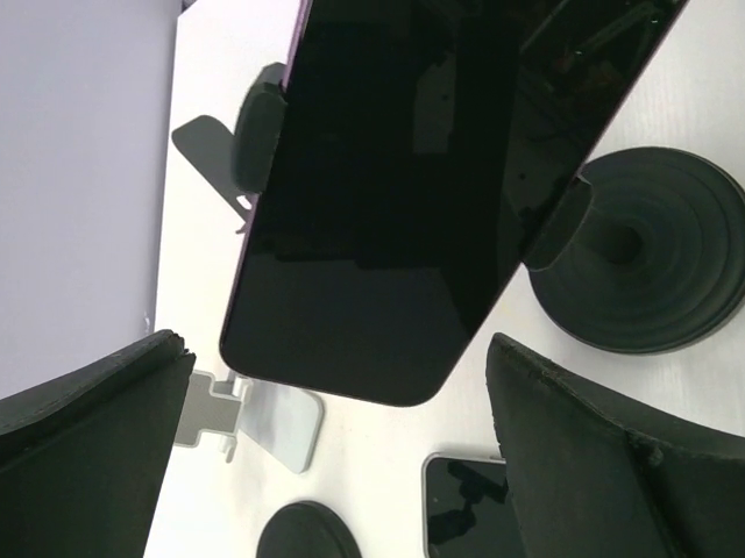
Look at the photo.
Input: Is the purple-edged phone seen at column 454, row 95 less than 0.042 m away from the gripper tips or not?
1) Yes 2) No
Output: 2) No
